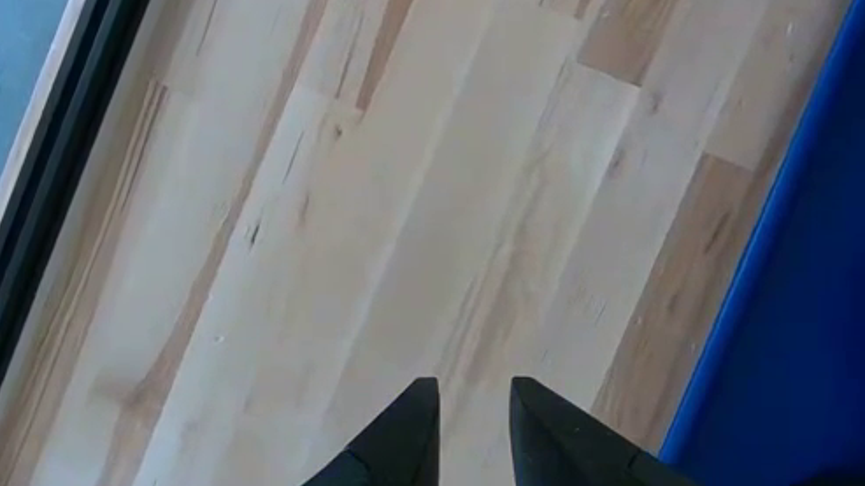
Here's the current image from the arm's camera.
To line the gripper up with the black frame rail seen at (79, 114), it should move 209 mm left and 49 mm up.
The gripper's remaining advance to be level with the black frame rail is 240 mm.
